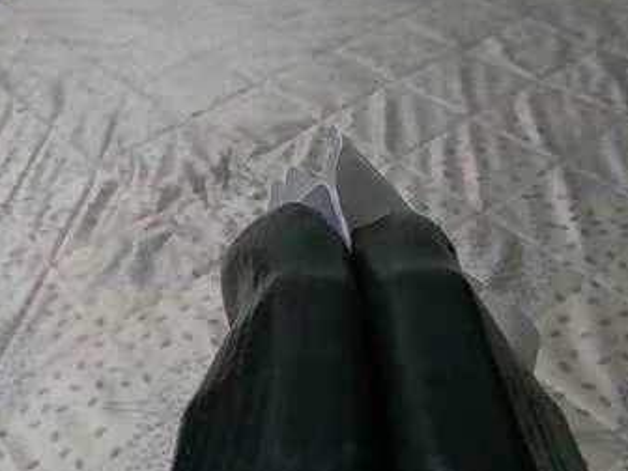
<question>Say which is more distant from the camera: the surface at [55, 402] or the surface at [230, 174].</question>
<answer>Depth comparison of the surface at [55, 402] and the surface at [230, 174]: the farther is the surface at [230, 174].</answer>
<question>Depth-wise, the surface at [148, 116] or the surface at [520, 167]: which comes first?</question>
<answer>Between the surface at [148, 116] and the surface at [520, 167], the lens is nearest to the surface at [520, 167].</answer>
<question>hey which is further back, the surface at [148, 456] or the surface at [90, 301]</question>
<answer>Looking at the surface at [148, 456] and the surface at [90, 301], the one further back is the surface at [90, 301].</answer>
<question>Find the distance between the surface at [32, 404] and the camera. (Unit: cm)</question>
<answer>Along the camera's viewing axis, the surface at [32, 404] is 50.6 centimeters out.</answer>
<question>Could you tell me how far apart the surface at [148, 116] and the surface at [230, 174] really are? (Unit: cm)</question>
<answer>Going straight from the surface at [148, 116] to the surface at [230, 174] covers 13.5 centimeters.</answer>
